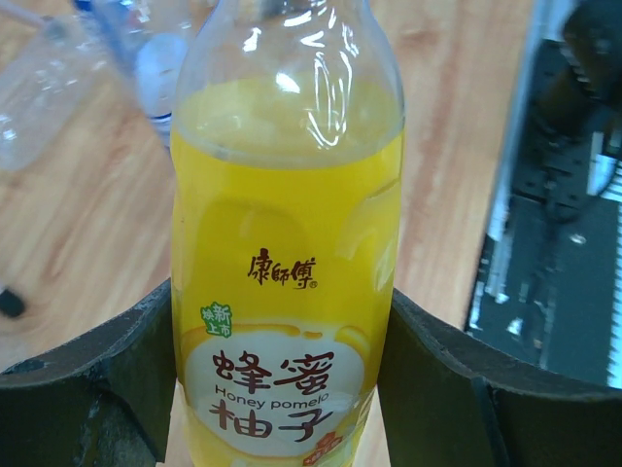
In this image, is the yellow bottle at pixel 288,195 over 5 cm away from the camera? Reply YES or NO.
YES.
distance camera pixel 72,350
A rough figure will do.
8 cm.
Please identify which of pixel 78,444 and pixel 76,276 is nearest the camera.
Pixel 78,444.
How far away from the viewer does pixel 172,438 sit? A rough figure will do.
33 cm.
